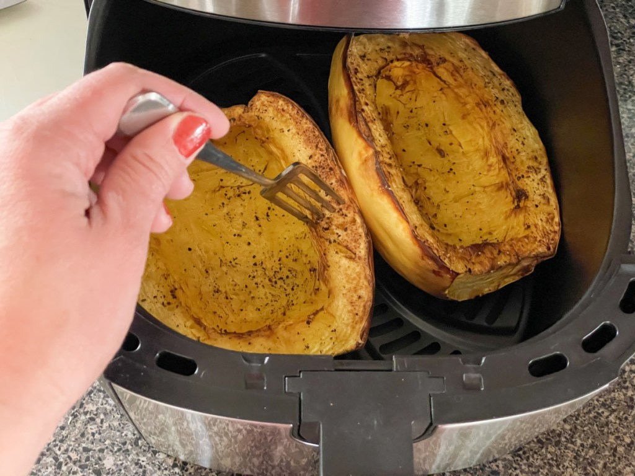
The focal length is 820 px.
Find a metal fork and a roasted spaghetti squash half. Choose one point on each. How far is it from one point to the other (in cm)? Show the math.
Metal fork: pixel (211, 155), depth ≈ 34.5 cm
Roasted spaghetti squash half: pixel (441, 160), depth ≈ 46.9 cm
Difference in the image plane ≈ 11.6 cm
Depth difference = 46.9 - 34.5 = 12.4 cm
Total distance = sqrt(difference in the image plane^2 + depth difference^2) = sqrt(11.6^2 + 12.4^2) = 17.0 cm
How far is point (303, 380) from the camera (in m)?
0.31
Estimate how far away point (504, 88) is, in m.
0.47
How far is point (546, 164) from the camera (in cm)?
44.4
